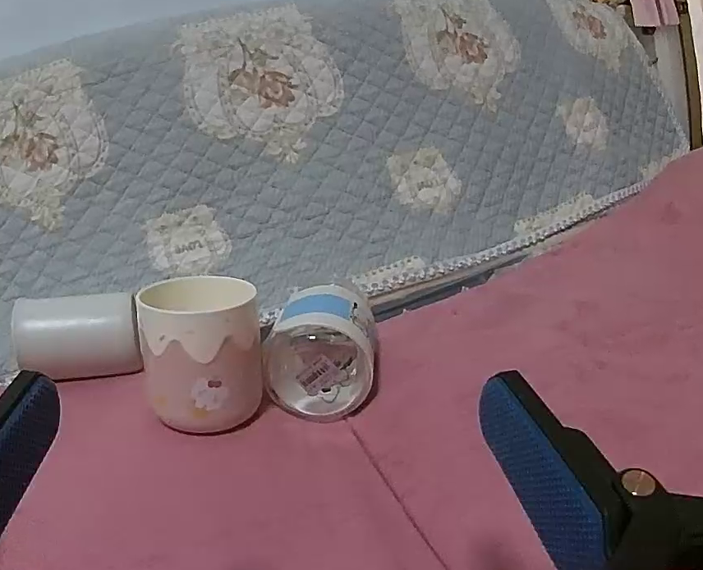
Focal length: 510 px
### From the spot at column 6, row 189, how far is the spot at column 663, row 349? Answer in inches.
Approximately 25.4 in

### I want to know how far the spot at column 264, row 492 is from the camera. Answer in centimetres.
Approximately 27.0 cm

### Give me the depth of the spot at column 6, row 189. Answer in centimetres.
Approximately 46.8 cm

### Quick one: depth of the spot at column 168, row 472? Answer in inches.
Approximately 10.9 in

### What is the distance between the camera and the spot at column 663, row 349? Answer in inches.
Approximately 11.6 in

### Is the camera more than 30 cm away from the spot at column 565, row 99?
Yes

